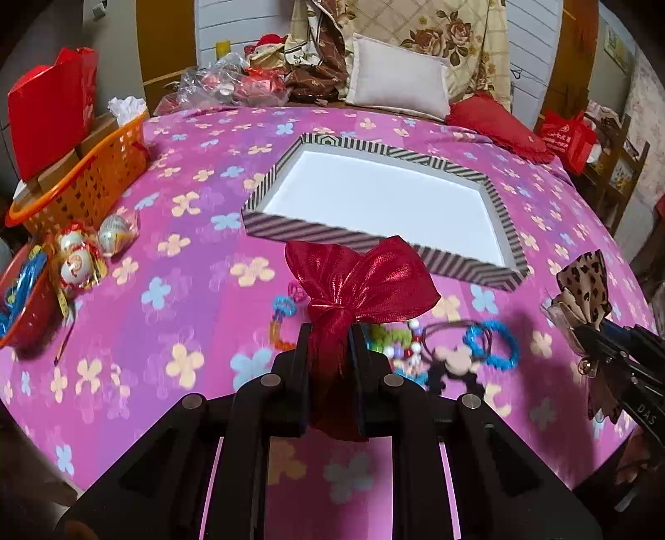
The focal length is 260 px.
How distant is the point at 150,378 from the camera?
0.562ft

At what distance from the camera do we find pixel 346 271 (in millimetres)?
129

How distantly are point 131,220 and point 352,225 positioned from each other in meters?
0.300

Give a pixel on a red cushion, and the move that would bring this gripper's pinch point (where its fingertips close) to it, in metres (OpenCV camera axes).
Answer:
[495,121], offset (0.572, -0.554, 0.499)

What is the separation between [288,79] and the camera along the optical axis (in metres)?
0.716

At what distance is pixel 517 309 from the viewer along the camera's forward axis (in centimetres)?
23.8

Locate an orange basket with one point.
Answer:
[83,183]

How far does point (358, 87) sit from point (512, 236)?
79.6 centimetres

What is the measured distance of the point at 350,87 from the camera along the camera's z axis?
0.758 meters

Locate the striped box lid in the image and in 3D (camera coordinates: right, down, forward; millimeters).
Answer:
[291,231], at (-38, -42, 257)

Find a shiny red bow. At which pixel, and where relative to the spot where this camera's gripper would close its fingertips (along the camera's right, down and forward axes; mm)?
(362, 283), offset (17, -29, -5)

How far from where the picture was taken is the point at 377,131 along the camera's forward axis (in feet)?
1.685

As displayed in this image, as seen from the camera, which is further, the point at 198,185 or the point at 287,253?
the point at 198,185

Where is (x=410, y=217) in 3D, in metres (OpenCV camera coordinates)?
(0.106, -0.072, 0.319)

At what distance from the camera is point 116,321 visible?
199 millimetres

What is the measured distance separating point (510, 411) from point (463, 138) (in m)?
0.625

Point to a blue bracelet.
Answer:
(493, 345)

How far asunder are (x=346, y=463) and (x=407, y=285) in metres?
0.136

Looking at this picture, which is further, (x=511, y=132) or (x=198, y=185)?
(x=511, y=132)

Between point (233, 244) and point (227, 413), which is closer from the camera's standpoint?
point (227, 413)

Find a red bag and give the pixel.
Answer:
[50, 112]

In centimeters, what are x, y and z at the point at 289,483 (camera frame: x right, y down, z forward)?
(-2.8, 15.1, 13.5)

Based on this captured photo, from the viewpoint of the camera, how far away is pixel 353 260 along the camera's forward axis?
133mm
